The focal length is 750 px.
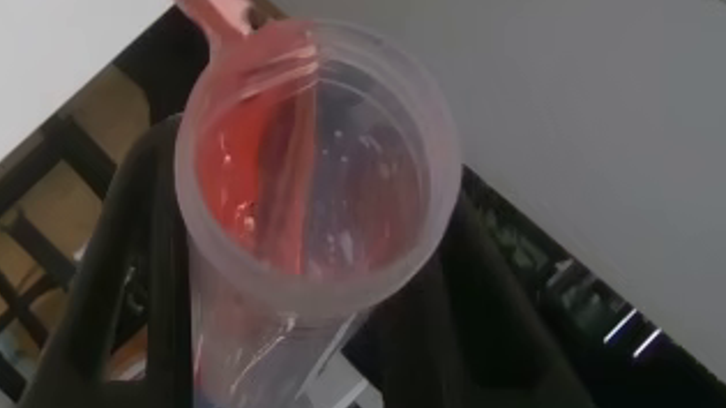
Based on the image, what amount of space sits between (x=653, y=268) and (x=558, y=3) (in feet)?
0.79

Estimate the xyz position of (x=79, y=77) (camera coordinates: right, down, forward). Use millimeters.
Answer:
(-140, -63, 350)

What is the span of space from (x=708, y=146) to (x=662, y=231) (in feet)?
0.36

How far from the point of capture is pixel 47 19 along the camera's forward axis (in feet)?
1.00

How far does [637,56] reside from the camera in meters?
0.45

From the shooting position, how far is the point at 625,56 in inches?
18.09

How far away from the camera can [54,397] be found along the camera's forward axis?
7.3 centimetres

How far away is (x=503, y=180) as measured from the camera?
2.307 feet

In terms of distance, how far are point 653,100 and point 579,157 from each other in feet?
0.35

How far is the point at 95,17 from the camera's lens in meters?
0.33

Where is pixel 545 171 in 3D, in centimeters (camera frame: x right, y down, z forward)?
(13.8, -2.6, 62.6)

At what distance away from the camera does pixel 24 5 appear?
0.29m

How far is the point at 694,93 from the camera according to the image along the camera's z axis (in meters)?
0.44

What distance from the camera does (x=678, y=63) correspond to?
43.4 cm

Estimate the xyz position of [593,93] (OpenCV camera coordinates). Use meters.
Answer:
(0.141, -0.071, 0.508)
